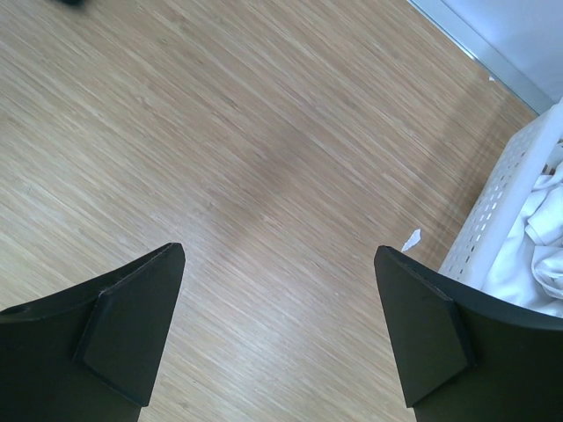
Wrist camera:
From the camera's point of view, which is nearer: point (58, 117) or point (64, 327)?
Answer:
Point (64, 327).
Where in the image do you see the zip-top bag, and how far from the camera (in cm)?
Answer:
The camera can't see the zip-top bag from here.
